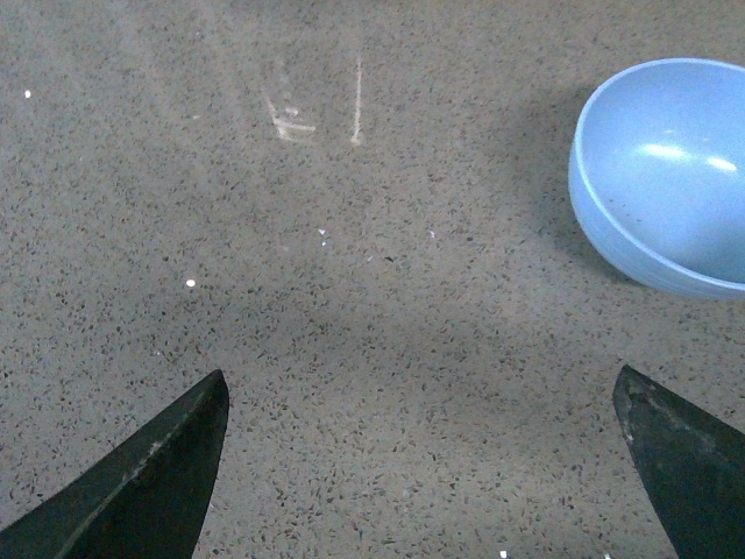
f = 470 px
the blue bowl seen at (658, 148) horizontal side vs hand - right
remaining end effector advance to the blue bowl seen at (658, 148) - 20.1 cm
